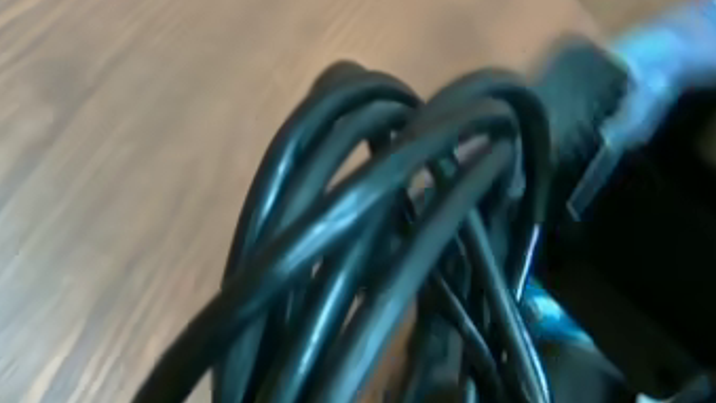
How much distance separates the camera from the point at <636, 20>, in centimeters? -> 82.3 cm
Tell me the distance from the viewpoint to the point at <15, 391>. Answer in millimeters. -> 344 mm
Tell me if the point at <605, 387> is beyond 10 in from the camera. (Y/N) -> Y
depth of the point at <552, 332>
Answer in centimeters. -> 38.6 cm
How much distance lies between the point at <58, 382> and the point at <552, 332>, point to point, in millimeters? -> 273 mm
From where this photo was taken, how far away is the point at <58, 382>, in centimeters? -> 35.9 cm
